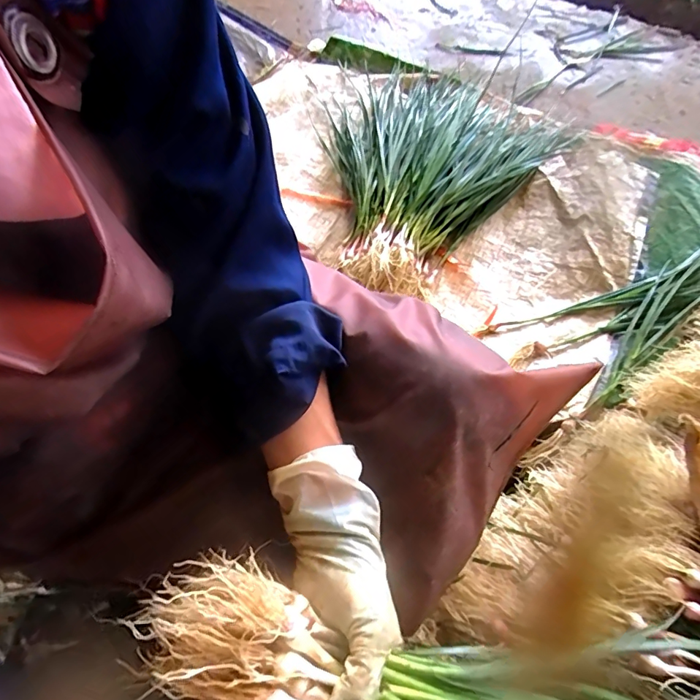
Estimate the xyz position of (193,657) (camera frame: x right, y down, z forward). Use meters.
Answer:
(-0.090, 0.177, 0.266)

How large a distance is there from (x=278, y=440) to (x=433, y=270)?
0.59 m

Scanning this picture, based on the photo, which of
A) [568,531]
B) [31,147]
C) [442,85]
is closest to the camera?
[31,147]

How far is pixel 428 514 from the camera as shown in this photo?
1.065 ft

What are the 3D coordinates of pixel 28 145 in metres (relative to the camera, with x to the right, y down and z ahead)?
(-0.116, -0.074, 0.166)

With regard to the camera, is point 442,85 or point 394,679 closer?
point 394,679

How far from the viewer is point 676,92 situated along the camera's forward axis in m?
1.05

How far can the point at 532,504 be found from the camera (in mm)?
557

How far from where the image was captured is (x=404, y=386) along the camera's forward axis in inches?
12.90

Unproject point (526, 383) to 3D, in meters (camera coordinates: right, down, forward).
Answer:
(0.125, 0.023, 0.326)

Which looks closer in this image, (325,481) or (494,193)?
(325,481)

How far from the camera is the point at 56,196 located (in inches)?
6.90

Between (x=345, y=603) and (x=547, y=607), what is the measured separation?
231 millimetres

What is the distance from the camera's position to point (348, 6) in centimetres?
115.0

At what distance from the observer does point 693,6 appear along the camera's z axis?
44.10 inches

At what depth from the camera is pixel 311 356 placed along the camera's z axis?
12.26 inches

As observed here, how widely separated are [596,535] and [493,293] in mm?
476

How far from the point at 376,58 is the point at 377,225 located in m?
0.46

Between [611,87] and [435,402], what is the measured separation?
1135mm

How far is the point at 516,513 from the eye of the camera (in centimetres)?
56.0

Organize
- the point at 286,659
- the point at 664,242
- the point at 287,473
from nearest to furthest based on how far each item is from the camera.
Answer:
the point at 286,659, the point at 287,473, the point at 664,242

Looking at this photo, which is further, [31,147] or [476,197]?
[476,197]

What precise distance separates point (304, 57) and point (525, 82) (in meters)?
0.50
